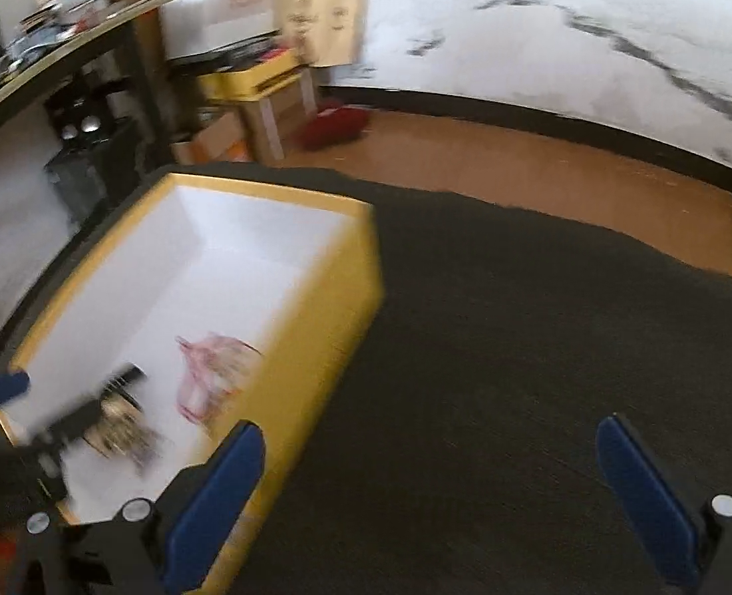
- How far apart are pixel [221, 594] and pixel [370, 50] in real space, point to point?
A: 260.5 centimeters
B: 172.9 centimeters
- B
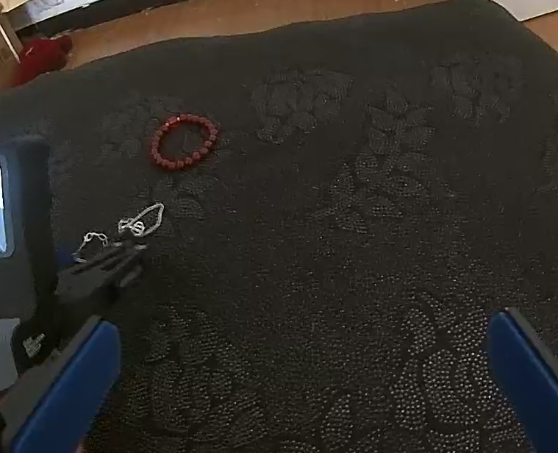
- How far apart are pixel [73, 223] and pixel [431, 181] in real space, point to point?
A: 29.4 centimeters
B: 41.7 centimeters
- A
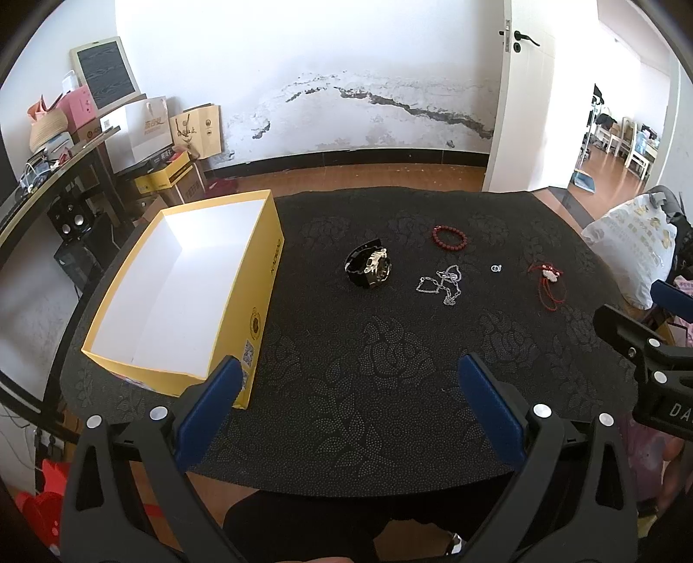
- How far apart are pixel [402, 129] and pixel [350, 376] in real space, point to point?
A: 322.6 centimeters
B: 160.3 centimeters
- B
